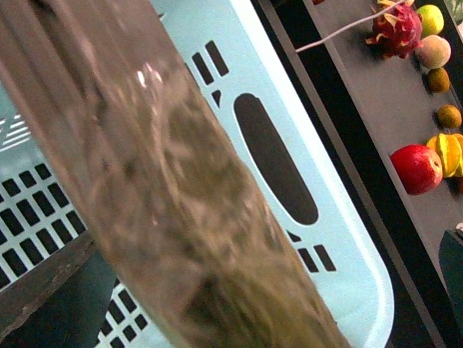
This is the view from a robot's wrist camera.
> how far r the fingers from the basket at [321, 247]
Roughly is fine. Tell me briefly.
About 22 cm from the basket at [321, 247].
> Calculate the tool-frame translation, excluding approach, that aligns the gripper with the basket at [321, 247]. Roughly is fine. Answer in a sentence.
Go 6 cm right and 14 cm down.
